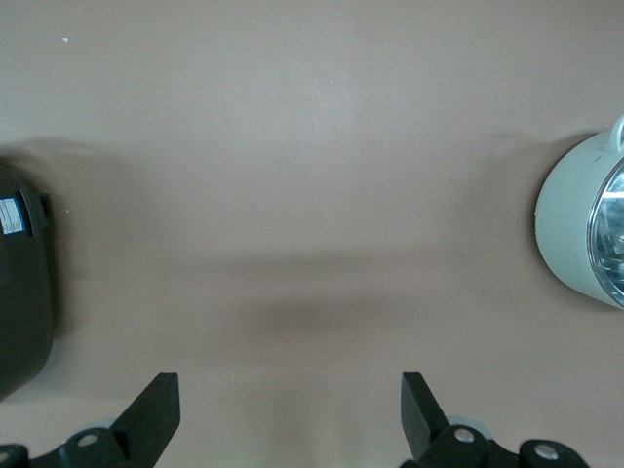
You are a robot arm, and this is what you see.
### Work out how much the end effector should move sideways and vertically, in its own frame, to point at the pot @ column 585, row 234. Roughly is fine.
right by 33 cm; up by 4 cm

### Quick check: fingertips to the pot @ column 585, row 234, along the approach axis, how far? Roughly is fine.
29 cm

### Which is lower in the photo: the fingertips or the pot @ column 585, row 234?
the fingertips

